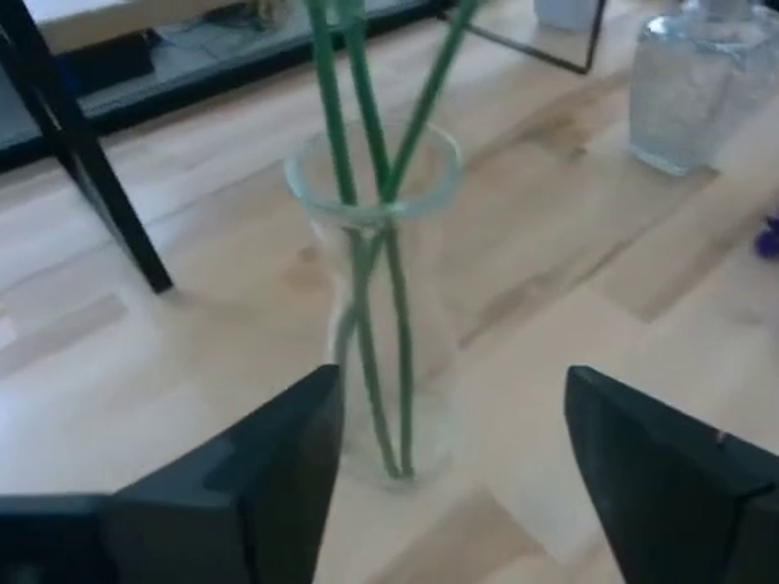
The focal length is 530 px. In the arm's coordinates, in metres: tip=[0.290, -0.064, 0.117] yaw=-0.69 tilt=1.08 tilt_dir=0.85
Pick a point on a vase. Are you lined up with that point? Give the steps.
Vase: pixel (713, 54)
Going straight down, the gripper lands at: (415, 563)
Error right in the picture: about 0.167 m
Error up in the picture: about 0.247 m
Picture right, in the arm's axes = (cos(yaw), sin(yaw)) = (cos(-0.69), sin(-0.69)) = (0.771, -0.637)
Picture up, in the arm's axes = (-sin(yaw), cos(yaw)) = (0.637, 0.771)
Move = error right * picture right + error up * picture up = 0.167 * (0.771, -0.637) + 0.247 * (0.637, 0.771) = (0.286, 0.084) m
New position = tip + move = (0.290, -0.064) + (0.286, 0.084) = (0.576, 0.020) m
Length of the move = sqrt(0.286^2 + 0.084^2) = 0.298 m
Lined up (within 0.02 m)? 0.298 >= 0.02, so no
